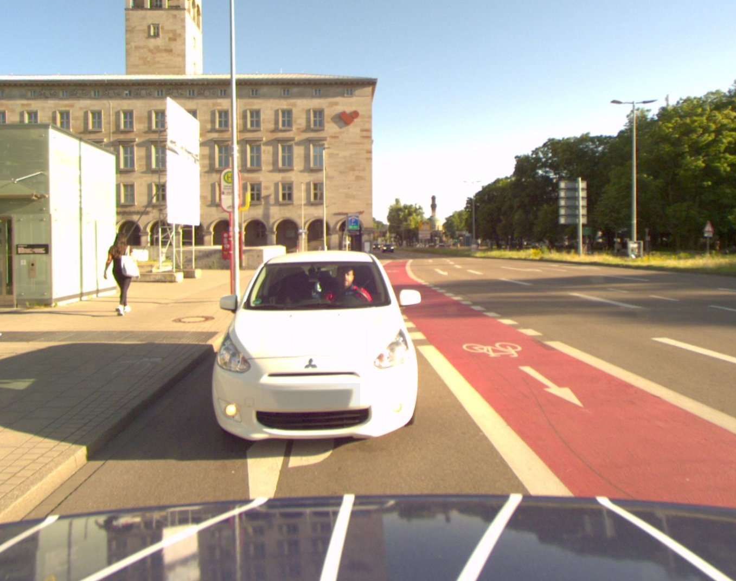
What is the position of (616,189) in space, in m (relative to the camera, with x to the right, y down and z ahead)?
(27.40, -11.37, 55.06)

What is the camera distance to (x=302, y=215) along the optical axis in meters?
55.2

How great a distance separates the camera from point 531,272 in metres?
23.2

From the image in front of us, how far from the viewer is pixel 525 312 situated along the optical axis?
11.2m

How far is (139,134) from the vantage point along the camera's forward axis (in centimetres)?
5317

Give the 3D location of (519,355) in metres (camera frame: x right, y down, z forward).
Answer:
(2.14, 0.90, 7.24)

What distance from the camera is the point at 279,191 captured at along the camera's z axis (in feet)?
180

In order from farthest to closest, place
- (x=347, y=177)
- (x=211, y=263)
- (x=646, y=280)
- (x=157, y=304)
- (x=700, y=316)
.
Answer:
(x=347, y=177) > (x=211, y=263) > (x=646, y=280) > (x=157, y=304) > (x=700, y=316)

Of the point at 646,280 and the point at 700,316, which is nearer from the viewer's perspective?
the point at 700,316

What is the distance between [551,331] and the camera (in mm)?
8965

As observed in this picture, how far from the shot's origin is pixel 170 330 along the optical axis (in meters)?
9.05

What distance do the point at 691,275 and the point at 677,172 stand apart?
4844 centimetres

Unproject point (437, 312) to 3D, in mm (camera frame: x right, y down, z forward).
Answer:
(1576, 468, 11571)

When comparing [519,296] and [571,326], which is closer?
[571,326]

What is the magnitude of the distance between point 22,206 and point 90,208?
196cm

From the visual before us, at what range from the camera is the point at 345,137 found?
54565 millimetres

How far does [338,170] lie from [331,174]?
0.89 m

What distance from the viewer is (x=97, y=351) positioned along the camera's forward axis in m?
7.31

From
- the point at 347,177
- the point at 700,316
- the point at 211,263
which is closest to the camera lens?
the point at 700,316

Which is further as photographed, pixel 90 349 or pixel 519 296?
pixel 519 296

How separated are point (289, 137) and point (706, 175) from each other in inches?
1734

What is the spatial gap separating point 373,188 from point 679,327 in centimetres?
4811

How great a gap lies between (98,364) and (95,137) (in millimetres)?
56515
